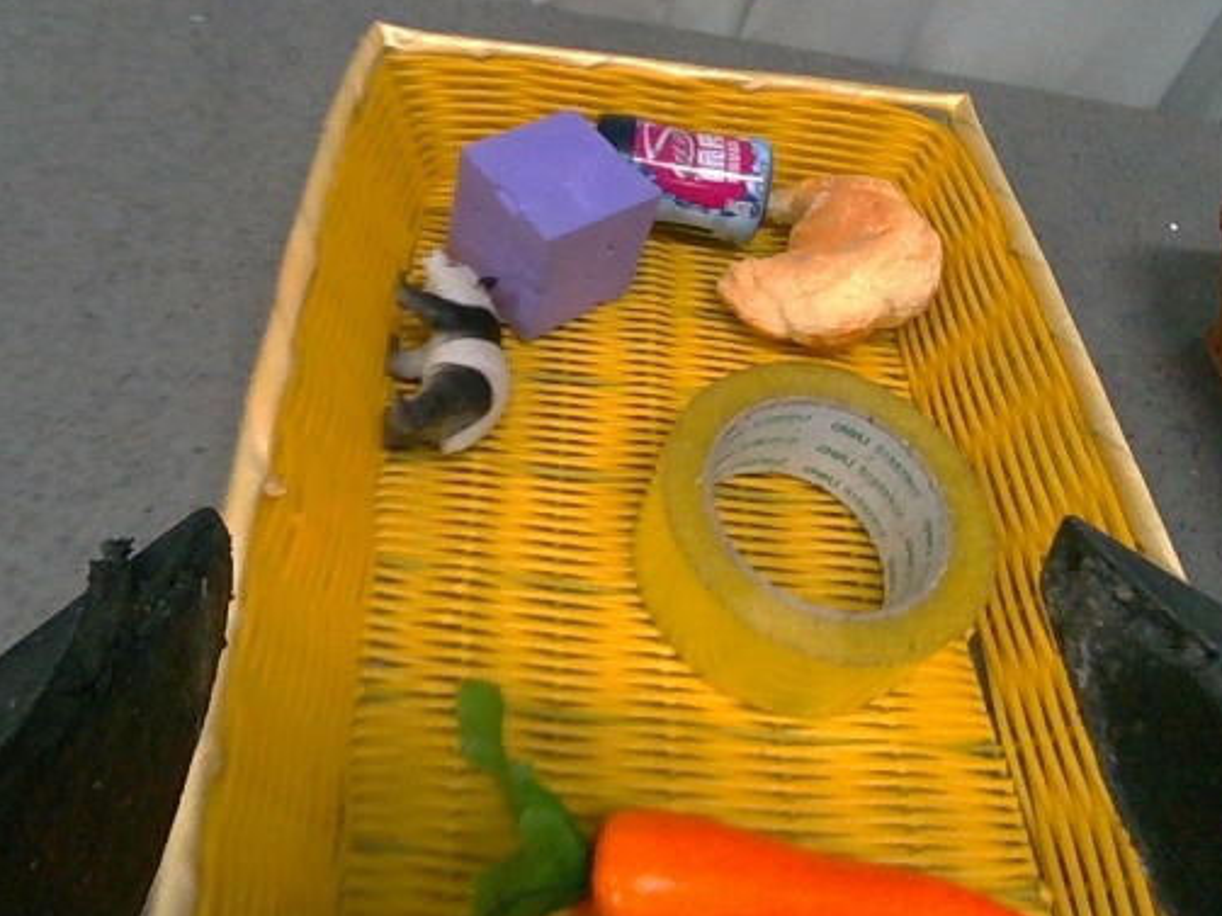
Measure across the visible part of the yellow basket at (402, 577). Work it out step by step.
Physical size ≈ 28.6 cm
Opposite edges: (231, 481), (1149, 506)
Size in the image = √((1149 - 231)² + (506 - 481)²) = 918 px
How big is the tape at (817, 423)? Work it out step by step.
Physical size ≈ 10.8 cm
Opposite edges: (701, 391), (905, 672)
Size in the image = √((905 - 701)² + (672 - 391)²) = 347 px
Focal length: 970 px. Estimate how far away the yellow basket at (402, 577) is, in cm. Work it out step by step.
Depth = focal length · physical size / size in the image = 970 · 28.6 / 918 = 30.2 cm
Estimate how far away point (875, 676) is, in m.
0.285
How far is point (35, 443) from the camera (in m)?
0.348
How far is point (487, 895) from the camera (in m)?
0.239
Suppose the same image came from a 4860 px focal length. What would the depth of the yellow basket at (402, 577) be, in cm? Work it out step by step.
Depth = focal length · physical size / size in the image = 4860 · 28.6 / 918 = 151.4 cm
